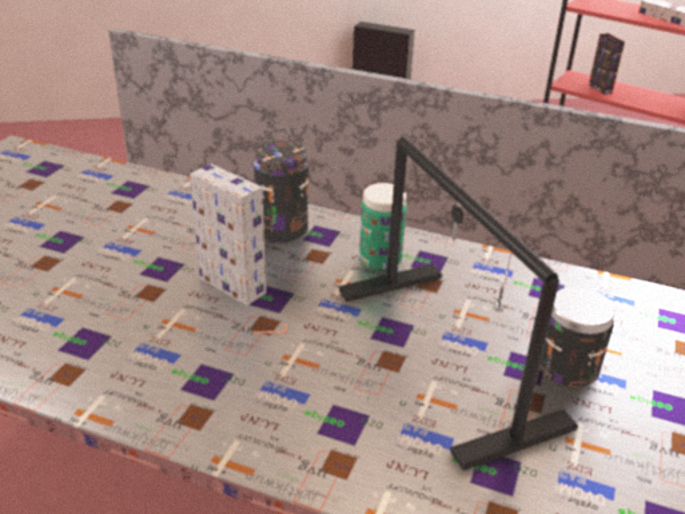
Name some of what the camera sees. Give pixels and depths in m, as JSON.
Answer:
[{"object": "box", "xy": [229, 232], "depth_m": 1.028}, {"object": "jar", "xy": [283, 188], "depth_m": 1.154}]

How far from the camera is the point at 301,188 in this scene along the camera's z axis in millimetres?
1170

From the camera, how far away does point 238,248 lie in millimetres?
1031

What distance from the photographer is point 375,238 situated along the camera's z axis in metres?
1.122

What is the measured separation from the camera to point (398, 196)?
1.032 metres

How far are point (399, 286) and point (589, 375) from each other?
30.4 centimetres

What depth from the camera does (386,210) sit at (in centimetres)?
109.5

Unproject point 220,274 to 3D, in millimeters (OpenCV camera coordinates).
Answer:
(-176, 25, 1086)

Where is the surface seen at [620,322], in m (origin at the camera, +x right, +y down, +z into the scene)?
(0.400, 0.094, 1.071)

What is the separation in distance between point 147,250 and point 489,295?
536mm

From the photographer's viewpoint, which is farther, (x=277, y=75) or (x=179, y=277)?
(x=277, y=75)

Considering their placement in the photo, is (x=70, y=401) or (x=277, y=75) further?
(x=277, y=75)

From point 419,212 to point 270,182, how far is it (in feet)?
1.938

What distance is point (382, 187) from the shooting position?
1.128 m

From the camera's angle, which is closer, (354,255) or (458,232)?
(354,255)

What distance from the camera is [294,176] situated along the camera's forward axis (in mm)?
1149

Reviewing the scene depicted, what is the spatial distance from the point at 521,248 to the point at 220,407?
40.9 centimetres

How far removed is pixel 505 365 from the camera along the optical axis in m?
0.991
